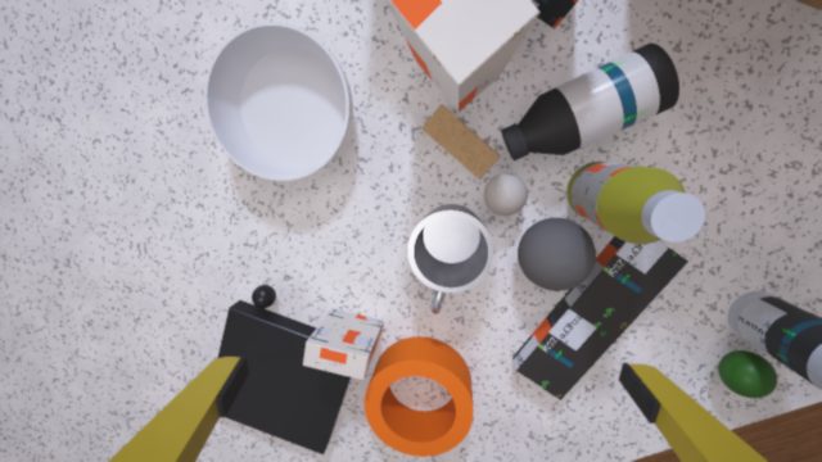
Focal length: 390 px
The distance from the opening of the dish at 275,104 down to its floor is 38mm.
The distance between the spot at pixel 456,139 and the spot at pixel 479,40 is 173mm.
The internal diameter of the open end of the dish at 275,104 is 128mm.
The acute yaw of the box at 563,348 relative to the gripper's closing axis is 58 degrees.
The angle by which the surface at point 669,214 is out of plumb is 90 degrees.
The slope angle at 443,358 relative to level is 90 degrees.
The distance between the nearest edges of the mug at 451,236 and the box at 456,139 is 29mm.
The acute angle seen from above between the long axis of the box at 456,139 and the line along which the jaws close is 38 degrees.
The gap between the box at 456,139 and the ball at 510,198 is 8mm.
